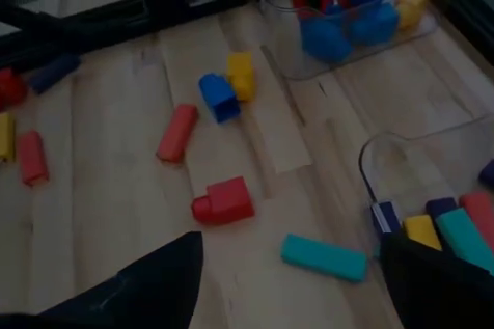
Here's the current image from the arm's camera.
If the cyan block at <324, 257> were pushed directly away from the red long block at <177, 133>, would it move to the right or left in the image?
Right
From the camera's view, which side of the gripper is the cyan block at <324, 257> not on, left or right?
Left
